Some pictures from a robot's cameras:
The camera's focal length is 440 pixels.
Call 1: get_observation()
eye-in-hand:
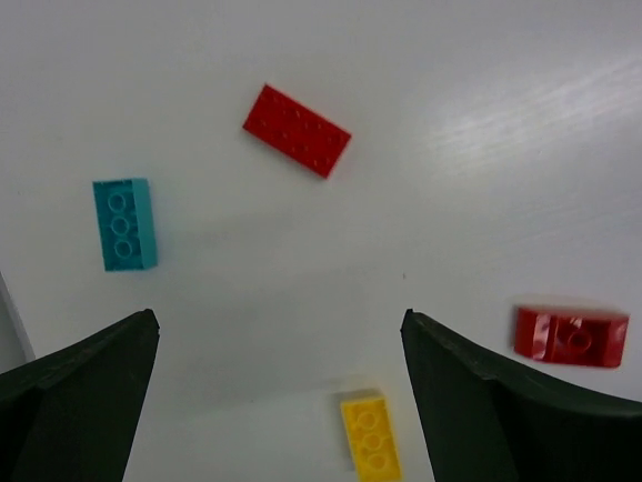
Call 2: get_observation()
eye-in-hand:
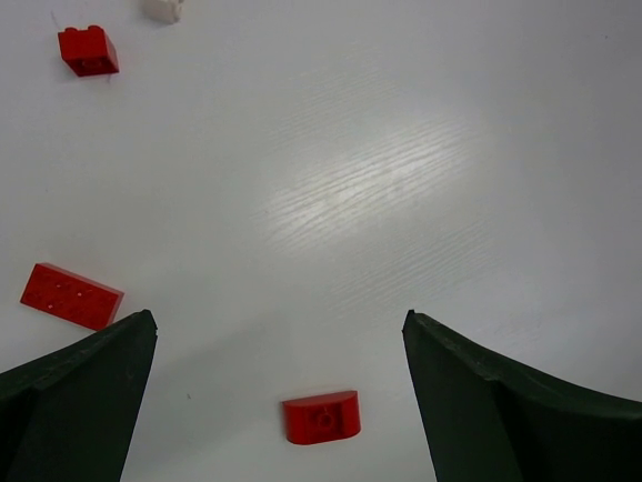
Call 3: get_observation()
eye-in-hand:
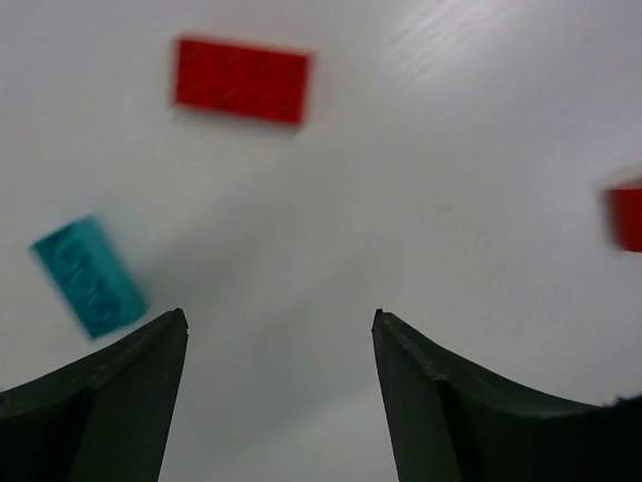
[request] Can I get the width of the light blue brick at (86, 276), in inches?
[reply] 1.4
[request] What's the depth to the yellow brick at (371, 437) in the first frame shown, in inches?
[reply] 11.8
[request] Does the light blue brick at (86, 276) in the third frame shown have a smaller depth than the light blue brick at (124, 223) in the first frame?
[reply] Yes
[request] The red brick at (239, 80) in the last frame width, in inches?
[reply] 1.2
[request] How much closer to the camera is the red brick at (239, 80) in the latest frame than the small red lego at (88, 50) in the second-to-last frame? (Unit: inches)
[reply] 4.2
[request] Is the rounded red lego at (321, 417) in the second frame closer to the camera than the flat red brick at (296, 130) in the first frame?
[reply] No
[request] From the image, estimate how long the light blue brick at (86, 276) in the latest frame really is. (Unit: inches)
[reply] 2.5
